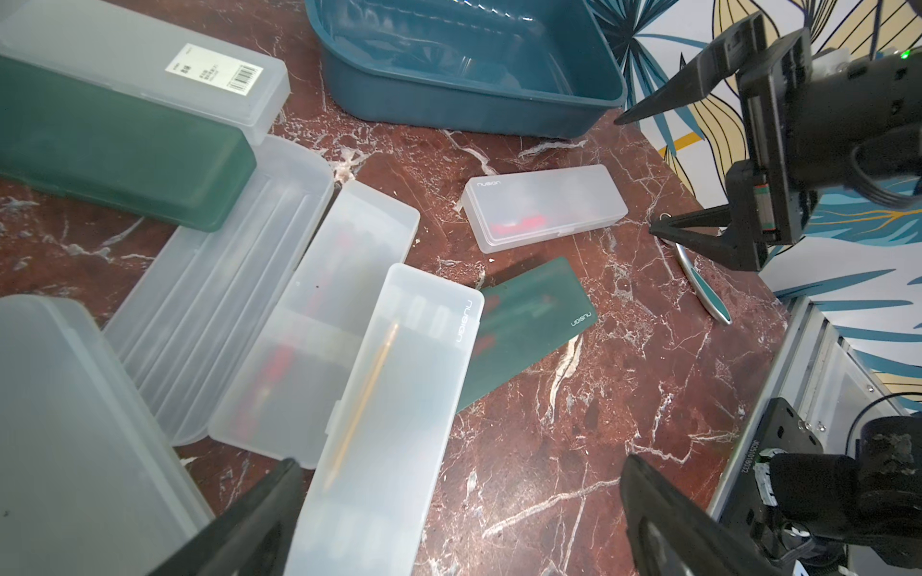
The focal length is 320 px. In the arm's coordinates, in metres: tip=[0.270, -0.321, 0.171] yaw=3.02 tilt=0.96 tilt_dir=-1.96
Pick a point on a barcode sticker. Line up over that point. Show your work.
Barcode sticker: pixel (197, 63)
Where the gripper would land: (390, 459)
Error right in the image ≈ -0.170 m
Error up in the image ≈ 0.251 m
Image right, in the arm's axes = (cos(yaw), sin(yaw)) = (cos(3.02), sin(3.02)) = (-0.993, 0.121)
Image up, in the arm's axes = (-sin(yaw), cos(yaw)) = (-0.121, -0.993)
Move = error right * image right + error up * image up = -0.170 * (-0.993, 0.121) + 0.251 * (-0.121, -0.993) = (0.138, -0.270) m
Goal = tip + move = (0.270, -0.321) + (0.138, -0.270) = (0.408, -0.591) m
Length of the move = sqrt(0.138^2 + (-0.270)^2) = 0.303 m
Lined up before the move (within 0.02 m)? 0.303 >= 0.02, so no
